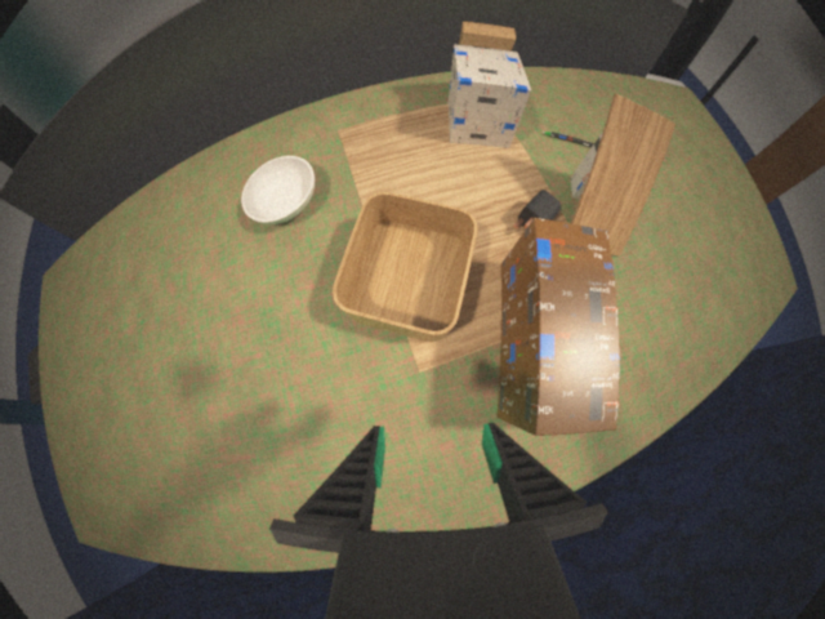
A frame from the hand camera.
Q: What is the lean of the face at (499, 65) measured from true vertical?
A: 90 deg
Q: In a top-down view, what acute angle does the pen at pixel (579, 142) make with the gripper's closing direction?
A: 6 deg
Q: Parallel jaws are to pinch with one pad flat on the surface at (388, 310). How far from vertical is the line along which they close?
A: 0 deg
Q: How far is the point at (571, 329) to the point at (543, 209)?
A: 0.178 m
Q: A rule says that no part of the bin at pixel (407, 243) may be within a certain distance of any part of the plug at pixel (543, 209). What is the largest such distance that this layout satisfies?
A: 0.066 m
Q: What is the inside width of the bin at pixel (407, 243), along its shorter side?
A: 0.117 m
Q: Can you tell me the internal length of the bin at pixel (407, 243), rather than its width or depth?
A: 0.131 m
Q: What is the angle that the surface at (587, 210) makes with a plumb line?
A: 34 deg
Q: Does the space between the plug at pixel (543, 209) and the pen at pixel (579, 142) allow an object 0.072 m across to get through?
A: yes
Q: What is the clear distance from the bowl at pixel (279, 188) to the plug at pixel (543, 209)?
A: 0.259 m
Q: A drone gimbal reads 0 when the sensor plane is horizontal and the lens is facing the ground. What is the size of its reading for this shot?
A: 12 deg
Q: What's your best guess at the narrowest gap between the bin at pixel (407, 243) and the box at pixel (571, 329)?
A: 0.043 m
